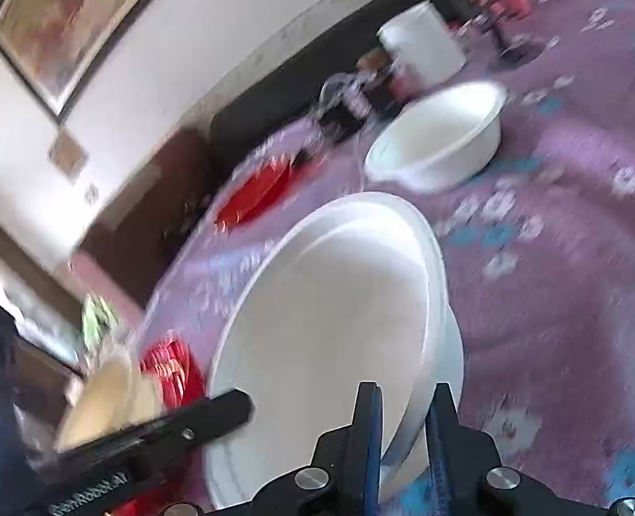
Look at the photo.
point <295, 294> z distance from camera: 239 millimeters.
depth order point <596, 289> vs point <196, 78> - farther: Point <196, 78>.
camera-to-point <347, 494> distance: 74 millimeters.
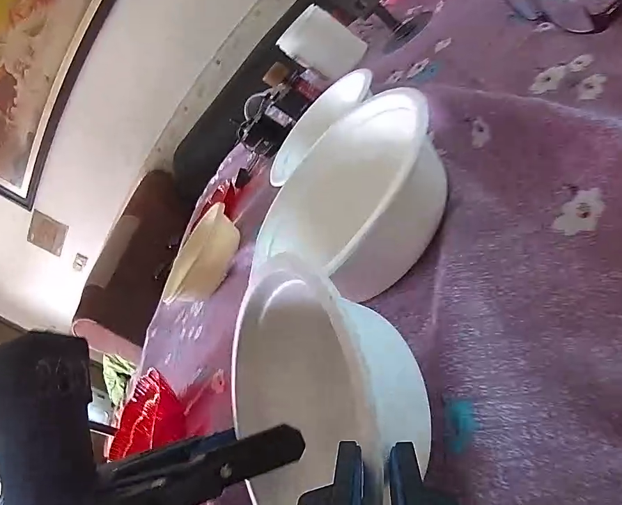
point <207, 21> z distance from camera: 1712 millimeters.
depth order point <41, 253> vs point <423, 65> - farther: Point <41, 253>.
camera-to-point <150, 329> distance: 723 millimeters.
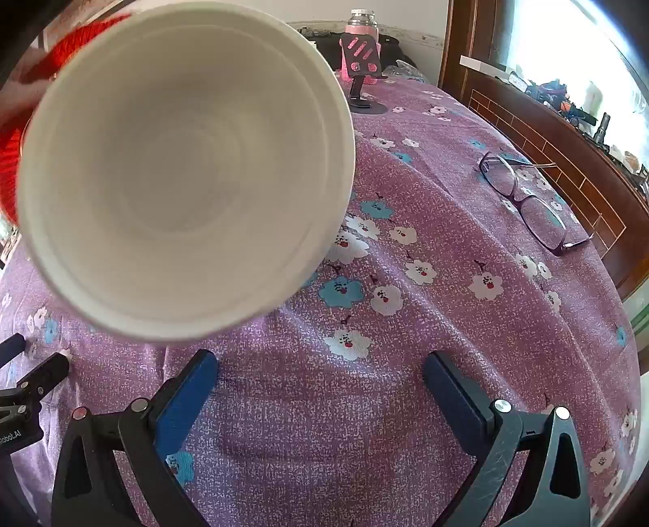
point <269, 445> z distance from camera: 90 millimeters.
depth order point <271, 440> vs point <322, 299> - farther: Point <322, 299>.
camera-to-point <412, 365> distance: 109 millimeters.
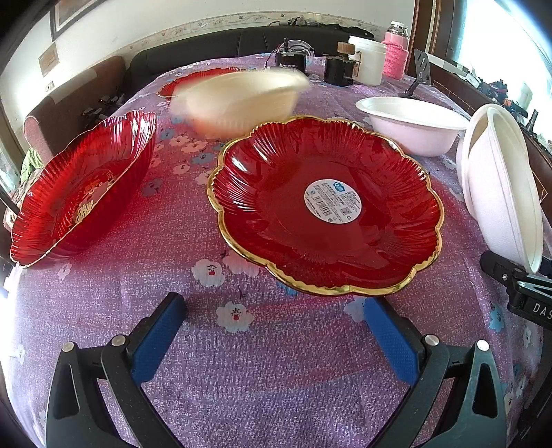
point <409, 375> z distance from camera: 53 millimeters.
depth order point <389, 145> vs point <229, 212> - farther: Point <389, 145>.
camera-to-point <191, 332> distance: 100 millimeters.
